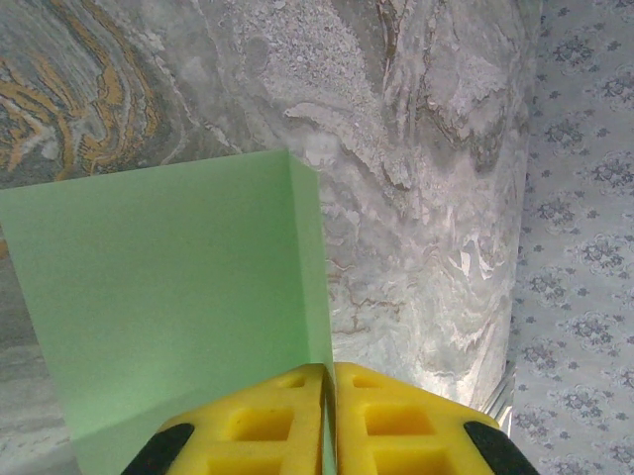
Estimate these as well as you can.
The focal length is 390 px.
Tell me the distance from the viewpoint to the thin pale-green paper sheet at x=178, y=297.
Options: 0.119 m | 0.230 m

0.119 m

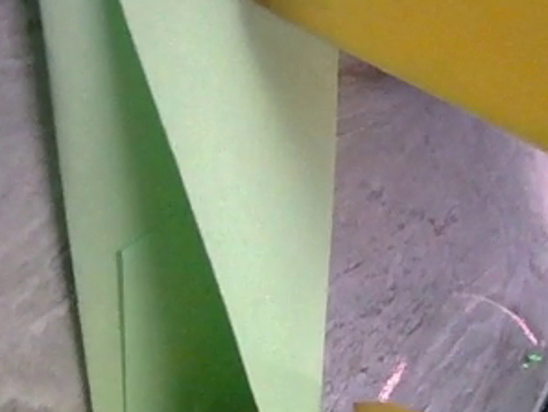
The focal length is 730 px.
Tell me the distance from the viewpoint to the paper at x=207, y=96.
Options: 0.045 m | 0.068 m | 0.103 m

0.068 m

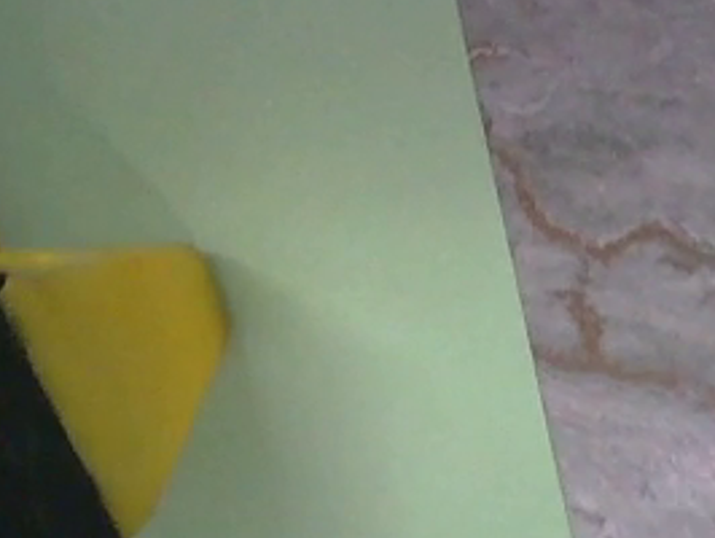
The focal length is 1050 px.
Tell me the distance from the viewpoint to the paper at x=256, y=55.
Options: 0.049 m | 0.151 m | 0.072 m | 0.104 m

0.151 m

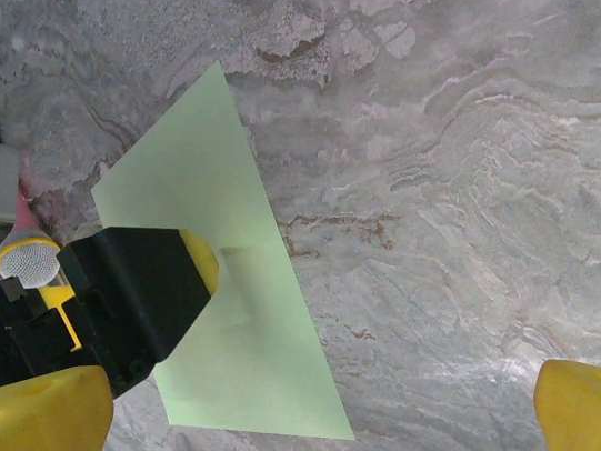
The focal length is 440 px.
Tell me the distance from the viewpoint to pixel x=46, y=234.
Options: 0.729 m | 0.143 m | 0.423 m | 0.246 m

0.423 m

